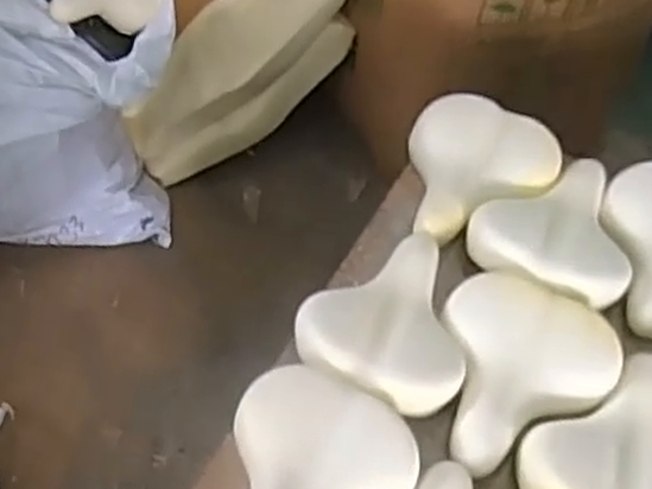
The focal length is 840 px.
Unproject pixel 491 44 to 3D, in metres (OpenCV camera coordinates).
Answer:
(0.258, -0.340, 1.545)

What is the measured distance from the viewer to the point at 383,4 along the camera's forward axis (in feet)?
5.195

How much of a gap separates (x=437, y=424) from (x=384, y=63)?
84.9cm

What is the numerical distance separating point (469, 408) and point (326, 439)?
0.174 meters

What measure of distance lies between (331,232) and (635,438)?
0.834m

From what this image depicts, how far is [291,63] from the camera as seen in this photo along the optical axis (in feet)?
5.324

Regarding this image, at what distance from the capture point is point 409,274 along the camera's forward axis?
107.5 cm

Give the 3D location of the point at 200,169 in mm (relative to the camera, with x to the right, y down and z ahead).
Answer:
(-264, -155, 1712)

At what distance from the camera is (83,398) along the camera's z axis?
139.7 cm

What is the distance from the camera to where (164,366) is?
1.465 meters

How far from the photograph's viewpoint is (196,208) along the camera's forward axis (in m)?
1.696

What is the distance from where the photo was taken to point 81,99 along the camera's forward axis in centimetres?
136.4

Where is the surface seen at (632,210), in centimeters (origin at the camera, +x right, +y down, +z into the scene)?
(36.8, -4.4, 121.4)

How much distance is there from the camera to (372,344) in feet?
3.278

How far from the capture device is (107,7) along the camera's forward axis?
1431mm

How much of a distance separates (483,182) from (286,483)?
50.2 cm
